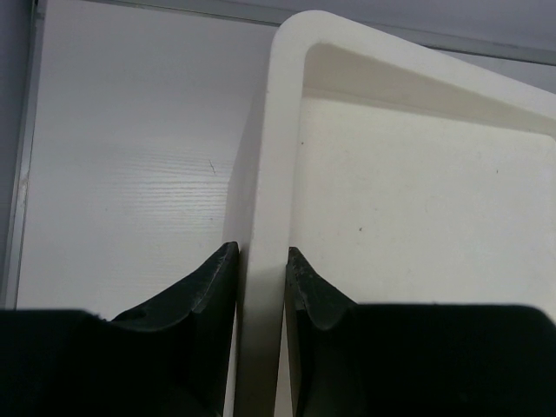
> Which is more close to camera, point (402, 150) or point (188, 198)?
point (402, 150)
> Which has the lower depth value, point (164, 205) or point (233, 365)?
Point (233, 365) is the nearer one.
> So how far away from us is point (351, 115) in this picture? Answer in cm.
I'd say 15.0 cm.
> Please determine how far apart point (466, 172) and point (245, 40) are. Answer in cm.
Around 35.9 cm.
